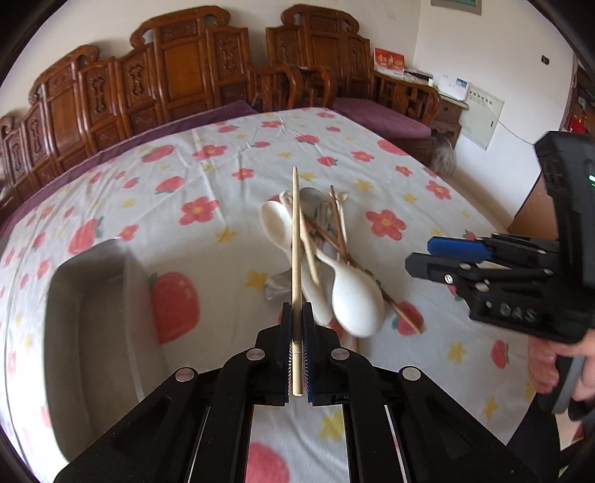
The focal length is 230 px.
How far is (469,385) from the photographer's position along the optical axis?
0.144 metres

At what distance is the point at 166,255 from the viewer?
0.229m

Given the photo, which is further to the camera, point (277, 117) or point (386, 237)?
point (277, 117)

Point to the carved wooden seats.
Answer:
(178, 67)

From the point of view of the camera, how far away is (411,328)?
18.7 centimetres

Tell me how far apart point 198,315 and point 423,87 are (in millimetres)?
1364

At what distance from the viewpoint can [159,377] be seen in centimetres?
13.2

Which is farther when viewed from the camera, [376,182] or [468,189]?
[468,189]

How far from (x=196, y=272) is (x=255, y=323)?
0.083m

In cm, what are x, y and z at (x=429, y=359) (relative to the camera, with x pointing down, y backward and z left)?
(9.7, -16.6, -12.1)

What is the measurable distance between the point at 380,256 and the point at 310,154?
23.6cm

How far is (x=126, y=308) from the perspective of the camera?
0.131 meters

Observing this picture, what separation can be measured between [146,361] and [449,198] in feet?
1.504

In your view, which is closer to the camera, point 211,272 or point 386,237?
point 211,272

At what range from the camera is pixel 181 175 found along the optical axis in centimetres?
33.3

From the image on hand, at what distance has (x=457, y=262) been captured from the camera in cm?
11.9

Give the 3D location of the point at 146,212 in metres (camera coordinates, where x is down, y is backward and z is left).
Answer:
(-0.059, -0.275, 0.218)

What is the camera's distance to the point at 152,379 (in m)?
0.120
